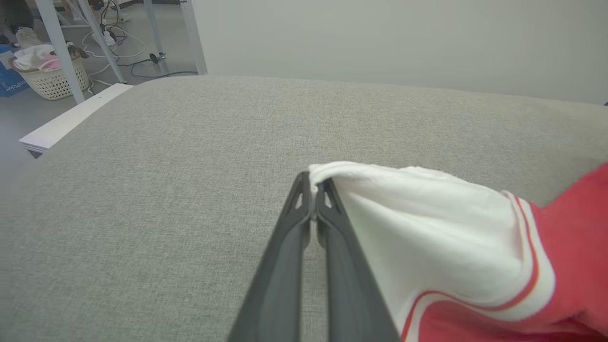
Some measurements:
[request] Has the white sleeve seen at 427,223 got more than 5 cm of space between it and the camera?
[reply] yes
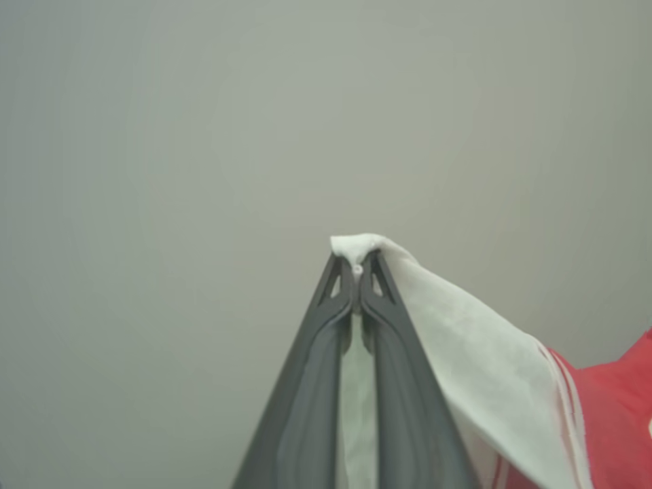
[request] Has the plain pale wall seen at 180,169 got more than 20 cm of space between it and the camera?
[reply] yes
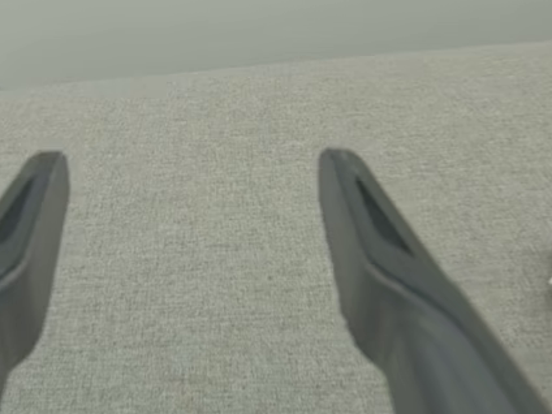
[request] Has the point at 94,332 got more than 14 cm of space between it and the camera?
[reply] yes
